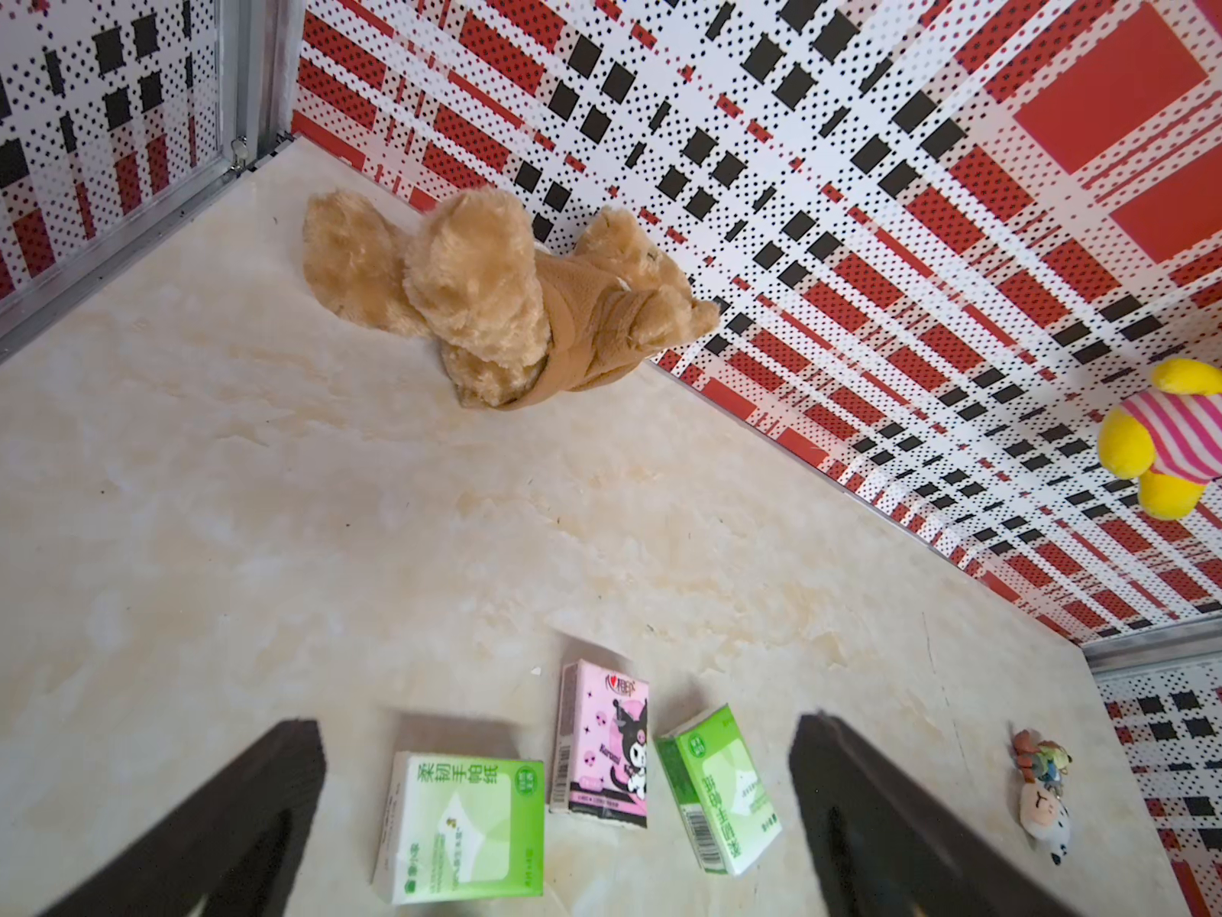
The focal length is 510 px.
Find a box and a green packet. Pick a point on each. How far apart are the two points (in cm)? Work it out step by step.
Box: at (601, 759), depth ≈ 28.5 cm
Green packet: at (463, 810), depth ≈ 24.2 cm
Gap in the image plane ≈ 6.9 cm
Depth gap = 28.5 - 24.2 = 4.3 cm
Straight-line distance = √(gap in the image plane² + depth gap²) = √(6.9² + 4.3²) = 8.1 cm
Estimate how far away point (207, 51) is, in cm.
38.4
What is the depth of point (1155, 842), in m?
0.579
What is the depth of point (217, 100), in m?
0.416
